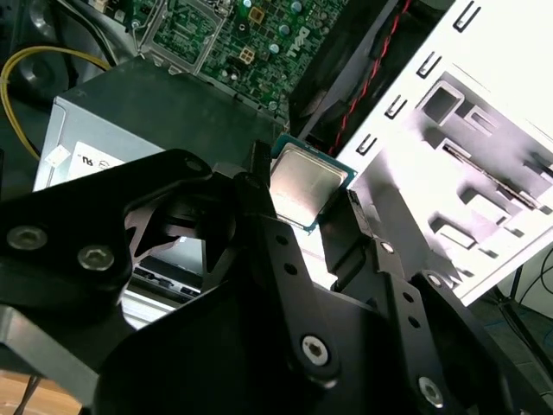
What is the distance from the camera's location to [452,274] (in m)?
0.402

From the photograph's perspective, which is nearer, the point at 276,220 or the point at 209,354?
the point at 209,354

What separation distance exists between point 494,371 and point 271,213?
0.231ft

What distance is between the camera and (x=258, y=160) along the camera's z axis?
0.435 ft

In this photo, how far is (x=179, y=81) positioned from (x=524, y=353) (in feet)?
8.376

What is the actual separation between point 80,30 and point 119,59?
0.036 metres

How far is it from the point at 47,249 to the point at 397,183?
35.8 centimetres

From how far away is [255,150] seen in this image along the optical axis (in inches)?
5.51

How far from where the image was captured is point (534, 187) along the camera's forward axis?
1.223 ft

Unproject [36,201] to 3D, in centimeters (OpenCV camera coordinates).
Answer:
(-5.0, -0.1, 7.1)

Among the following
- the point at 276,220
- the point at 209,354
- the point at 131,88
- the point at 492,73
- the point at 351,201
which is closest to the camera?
the point at 209,354

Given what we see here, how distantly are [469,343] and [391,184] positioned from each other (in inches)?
11.65

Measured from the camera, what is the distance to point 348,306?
0.087 metres

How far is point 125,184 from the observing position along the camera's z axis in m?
0.087

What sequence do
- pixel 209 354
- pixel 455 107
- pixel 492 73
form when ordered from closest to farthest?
pixel 209 354 < pixel 455 107 < pixel 492 73

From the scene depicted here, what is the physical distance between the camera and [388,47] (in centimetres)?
15.8

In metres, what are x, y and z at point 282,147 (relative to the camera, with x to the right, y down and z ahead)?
(0.003, -0.023, 0.138)

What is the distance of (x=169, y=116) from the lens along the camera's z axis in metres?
0.223

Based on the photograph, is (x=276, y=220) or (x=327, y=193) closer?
(x=276, y=220)

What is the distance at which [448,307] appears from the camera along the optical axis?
0.103 m

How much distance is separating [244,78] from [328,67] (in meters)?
0.122

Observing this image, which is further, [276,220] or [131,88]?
[131,88]

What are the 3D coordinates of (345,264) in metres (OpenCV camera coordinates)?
(0.026, 0.022, 0.129)
